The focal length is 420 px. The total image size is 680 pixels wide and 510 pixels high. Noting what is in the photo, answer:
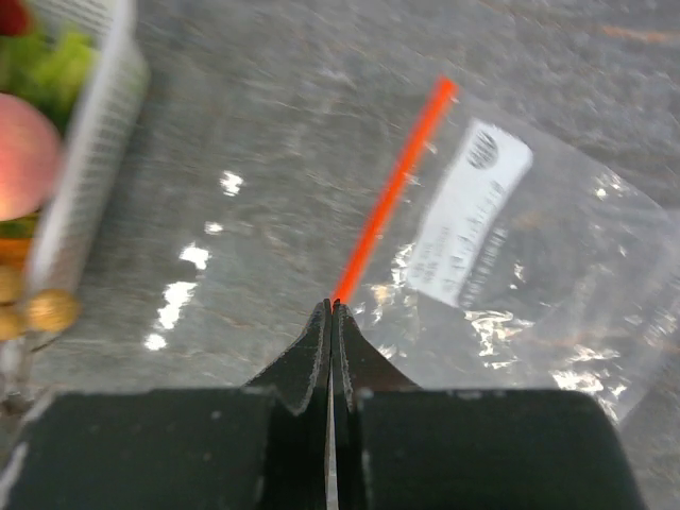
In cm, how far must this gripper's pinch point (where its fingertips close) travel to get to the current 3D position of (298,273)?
22.2

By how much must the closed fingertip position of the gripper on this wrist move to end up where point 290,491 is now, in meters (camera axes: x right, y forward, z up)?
(-0.004, -0.099, -0.008)

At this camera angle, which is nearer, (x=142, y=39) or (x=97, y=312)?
(x=142, y=39)

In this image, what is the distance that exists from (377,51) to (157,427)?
0.371 meters

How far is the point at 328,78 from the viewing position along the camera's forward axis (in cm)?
35.4

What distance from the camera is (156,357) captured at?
0.382 m

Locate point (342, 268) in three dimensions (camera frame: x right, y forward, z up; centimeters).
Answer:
(0.4, 36.6, -1.1)

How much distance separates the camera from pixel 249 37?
0.354 metres

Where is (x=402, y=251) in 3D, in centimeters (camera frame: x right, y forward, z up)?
(5.6, 36.2, 0.4)

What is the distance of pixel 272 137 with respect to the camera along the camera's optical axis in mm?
360

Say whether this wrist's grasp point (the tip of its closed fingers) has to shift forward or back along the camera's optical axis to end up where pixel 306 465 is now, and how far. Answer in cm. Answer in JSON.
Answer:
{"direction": "back", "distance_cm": 9.2}

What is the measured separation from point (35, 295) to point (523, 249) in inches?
14.46

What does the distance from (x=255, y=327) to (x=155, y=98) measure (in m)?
0.221

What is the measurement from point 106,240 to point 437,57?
0.333 m

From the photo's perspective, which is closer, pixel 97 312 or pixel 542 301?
pixel 542 301

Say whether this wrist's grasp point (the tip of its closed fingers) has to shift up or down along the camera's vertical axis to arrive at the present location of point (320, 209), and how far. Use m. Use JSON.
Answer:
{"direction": "up", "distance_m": 0.061}

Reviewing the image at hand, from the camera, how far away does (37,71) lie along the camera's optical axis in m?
0.324

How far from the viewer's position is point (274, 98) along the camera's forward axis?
0.357 m

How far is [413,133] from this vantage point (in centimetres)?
35.3

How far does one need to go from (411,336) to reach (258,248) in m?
0.156

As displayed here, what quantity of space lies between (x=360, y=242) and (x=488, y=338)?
0.140m

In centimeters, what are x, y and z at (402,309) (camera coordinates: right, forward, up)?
(5.6, 36.6, -4.7)

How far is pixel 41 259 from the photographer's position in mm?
270

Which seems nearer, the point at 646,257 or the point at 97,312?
the point at 646,257

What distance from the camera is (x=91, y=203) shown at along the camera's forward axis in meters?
0.333
